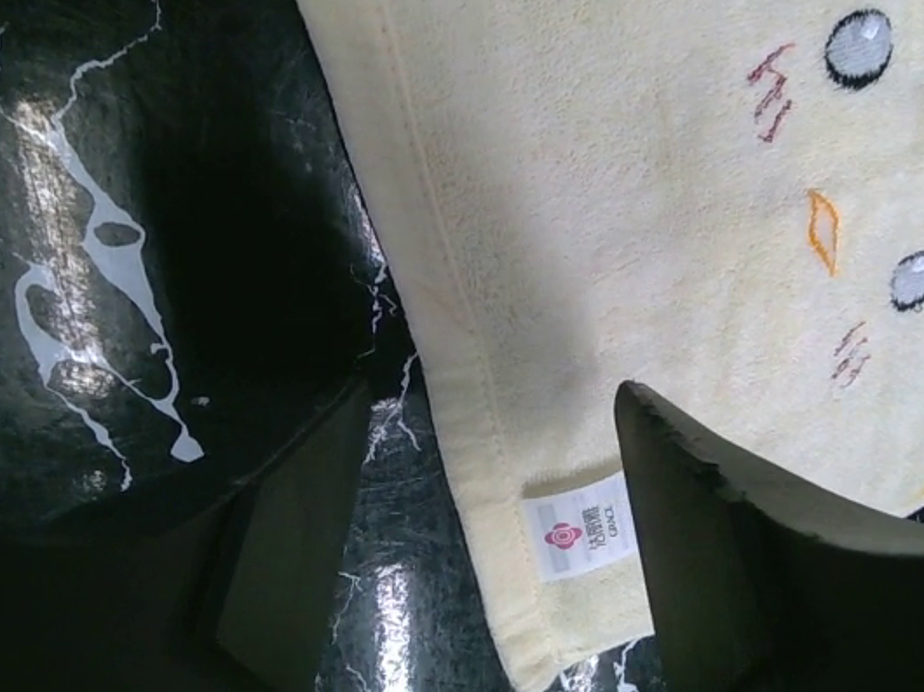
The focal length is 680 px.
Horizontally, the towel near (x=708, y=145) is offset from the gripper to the right.
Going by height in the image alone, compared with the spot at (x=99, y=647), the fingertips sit higher.
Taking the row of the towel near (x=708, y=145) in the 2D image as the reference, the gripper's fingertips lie below it.
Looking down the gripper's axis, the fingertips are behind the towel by 5.3 cm.
